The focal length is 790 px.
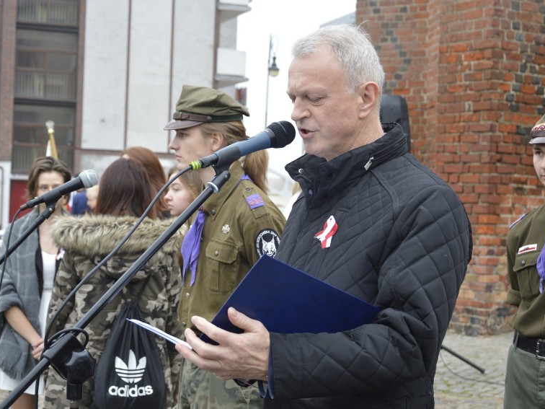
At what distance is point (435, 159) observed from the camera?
921cm

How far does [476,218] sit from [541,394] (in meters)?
5.05

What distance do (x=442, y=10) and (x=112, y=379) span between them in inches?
265

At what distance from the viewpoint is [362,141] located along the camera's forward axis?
7.91 feet

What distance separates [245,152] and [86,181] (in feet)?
2.62

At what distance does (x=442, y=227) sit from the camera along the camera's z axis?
6.90 ft

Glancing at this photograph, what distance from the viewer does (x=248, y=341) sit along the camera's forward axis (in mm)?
1947

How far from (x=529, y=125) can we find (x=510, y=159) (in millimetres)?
450

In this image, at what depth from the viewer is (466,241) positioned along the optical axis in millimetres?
2203

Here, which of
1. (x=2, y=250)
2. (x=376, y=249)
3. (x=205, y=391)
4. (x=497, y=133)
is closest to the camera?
(x=376, y=249)

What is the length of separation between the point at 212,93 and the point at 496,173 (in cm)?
566

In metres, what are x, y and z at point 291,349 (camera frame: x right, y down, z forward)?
(0.05, 0.36, 1.97)

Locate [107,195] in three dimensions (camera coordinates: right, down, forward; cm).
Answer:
(-93, -5, 445)

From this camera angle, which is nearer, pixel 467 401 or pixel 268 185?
pixel 268 185

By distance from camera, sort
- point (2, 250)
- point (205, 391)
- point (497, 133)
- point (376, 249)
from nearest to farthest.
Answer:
point (376, 249), point (205, 391), point (2, 250), point (497, 133)

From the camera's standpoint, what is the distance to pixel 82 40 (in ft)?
123

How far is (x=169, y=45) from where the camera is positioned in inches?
1483

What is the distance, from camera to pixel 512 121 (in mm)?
8768

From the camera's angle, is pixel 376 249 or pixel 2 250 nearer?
pixel 376 249

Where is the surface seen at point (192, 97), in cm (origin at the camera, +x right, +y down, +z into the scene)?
(-39, -52, 386)

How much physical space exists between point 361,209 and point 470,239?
0.33 m

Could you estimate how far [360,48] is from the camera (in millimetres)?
2343
